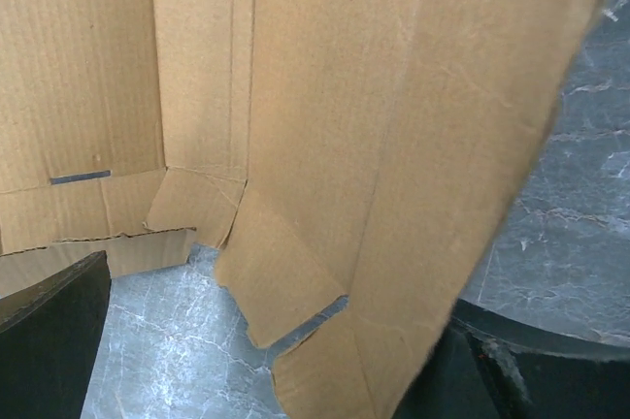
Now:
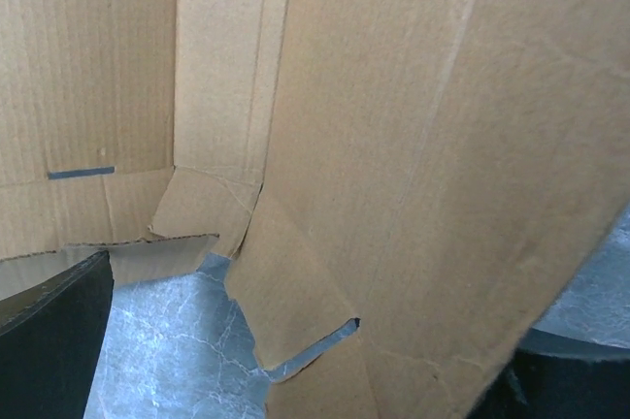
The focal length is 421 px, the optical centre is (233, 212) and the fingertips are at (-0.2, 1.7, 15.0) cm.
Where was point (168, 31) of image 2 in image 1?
[149, 45]
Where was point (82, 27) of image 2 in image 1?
[68, 48]
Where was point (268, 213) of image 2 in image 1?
[254, 206]
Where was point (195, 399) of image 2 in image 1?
[204, 397]
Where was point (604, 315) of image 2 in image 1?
[605, 306]
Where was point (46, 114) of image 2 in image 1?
[43, 128]
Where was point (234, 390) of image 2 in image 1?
[240, 388]
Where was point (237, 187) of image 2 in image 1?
[223, 183]
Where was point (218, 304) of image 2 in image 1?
[223, 306]
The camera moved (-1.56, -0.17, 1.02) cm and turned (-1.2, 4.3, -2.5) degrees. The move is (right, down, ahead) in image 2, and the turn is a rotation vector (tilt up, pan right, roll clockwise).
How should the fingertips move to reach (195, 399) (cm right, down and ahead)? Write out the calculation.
Same point in image 1: (204, 397)
Lens distortion: small
Corrected for the turn = (204, 397) rotated by (1.2, -4.3, 2.5) degrees = (165, 386)
Disparity in x = 165 - 195 = -30 px
Pixels from centre = 165 - 233 = -68 px
Depth = (focal length * move right - pixels from centre * move ahead) / disparity = (421 * (-1.56) - (-68) * 1.02) / (-30) = (-656.76 - (-69.36)) / (-30) = -587.4 / (-30) = 19.6 cm
Right of the camera = (x - centre x) * depth / focal length = (195 - 233) * 19.6 / 421 = -1.8 cm
Down from the camera = (y - centre y) * depth / focal length = (399 - 212) * 19.6 / 421 = 8.7 cm
Offset = (right, down, depth) - fingertips = (-1.8, 8.7, 19.6) - (-0.2, 1.7, 15.0) = (-1.6, 7.0, 4.6) cm
Would the fingertips close on that exact spot? no
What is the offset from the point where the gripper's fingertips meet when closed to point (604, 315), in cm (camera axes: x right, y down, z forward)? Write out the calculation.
Same point in image 1: (605, 306)
Lens distortion: small
Corrected for the turn = (605, 306) rotated by (1.2, -4.3, 2.5) degrees = (547, 306)
Disparity in x = 547 - 604 = -57 px
Pixels from centre = 547 - 233 = 314 px
Depth = (focal length * move right - pixels from centre * move ahead) / disparity = (421 * (-1.56) - 314 * 1.02) / (-57) = (-656.76 - 320.28) / (-57) = -977.04 / (-57) = 17.1 cm
Right of the camera = (x - centre x) * depth / focal length = (604 - 233) * 17.1 / 421 = 15.1 cm
Down from the camera = (y - centre y) * depth / focal length = (315 - 212) * 17.1 / 421 = 4.2 cm
Offset = (right, down, depth) - fingertips = (15.1, 4.2, 17.1) - (-0.2, 1.7, 15.0) = (15.3, 2.5, 2.1) cm
Would the fingertips close on that exact spot? no
